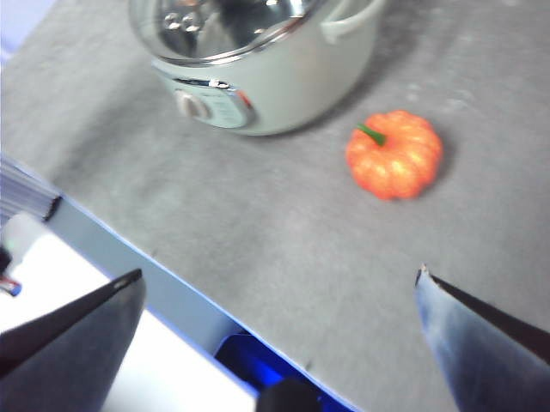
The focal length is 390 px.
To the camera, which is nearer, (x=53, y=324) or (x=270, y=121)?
(x=53, y=324)

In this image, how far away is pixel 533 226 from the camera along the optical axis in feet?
1.074

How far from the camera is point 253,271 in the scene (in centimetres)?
39.8

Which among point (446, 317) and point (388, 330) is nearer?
point (446, 317)

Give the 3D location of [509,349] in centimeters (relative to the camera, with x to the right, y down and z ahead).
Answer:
(5.1, 3.3, 8.7)

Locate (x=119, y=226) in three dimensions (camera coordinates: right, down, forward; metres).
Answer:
(-0.200, 0.026, 0.481)

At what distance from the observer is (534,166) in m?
0.346

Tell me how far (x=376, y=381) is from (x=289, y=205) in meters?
0.186

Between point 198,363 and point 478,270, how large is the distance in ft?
0.884

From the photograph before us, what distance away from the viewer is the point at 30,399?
0.077m

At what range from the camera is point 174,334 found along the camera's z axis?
0.398 meters

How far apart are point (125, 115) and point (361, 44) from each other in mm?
351

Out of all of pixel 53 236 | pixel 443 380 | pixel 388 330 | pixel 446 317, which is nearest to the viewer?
pixel 446 317

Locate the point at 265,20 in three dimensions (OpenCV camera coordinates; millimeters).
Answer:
(-20, -237, 498)

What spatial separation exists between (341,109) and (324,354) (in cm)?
26.1

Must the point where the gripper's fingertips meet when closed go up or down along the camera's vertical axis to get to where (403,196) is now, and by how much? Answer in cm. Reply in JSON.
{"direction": "up", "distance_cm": 3.3}

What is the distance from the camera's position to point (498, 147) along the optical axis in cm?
36.4

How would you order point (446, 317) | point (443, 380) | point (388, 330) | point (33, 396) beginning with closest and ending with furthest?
1. point (33, 396)
2. point (446, 317)
3. point (443, 380)
4. point (388, 330)

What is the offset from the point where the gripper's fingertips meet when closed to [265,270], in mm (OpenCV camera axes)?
(-17, 41, 260)

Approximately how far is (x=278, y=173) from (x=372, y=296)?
0.552 feet

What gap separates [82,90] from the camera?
61.7 centimetres

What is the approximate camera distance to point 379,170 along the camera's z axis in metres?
0.344

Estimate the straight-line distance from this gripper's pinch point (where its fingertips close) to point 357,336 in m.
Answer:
0.235

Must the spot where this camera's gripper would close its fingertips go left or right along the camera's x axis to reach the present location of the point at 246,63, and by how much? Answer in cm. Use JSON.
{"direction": "left", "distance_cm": 3.0}

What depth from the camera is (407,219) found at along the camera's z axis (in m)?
0.366

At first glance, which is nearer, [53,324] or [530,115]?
[53,324]

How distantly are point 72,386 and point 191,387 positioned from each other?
1.021 feet
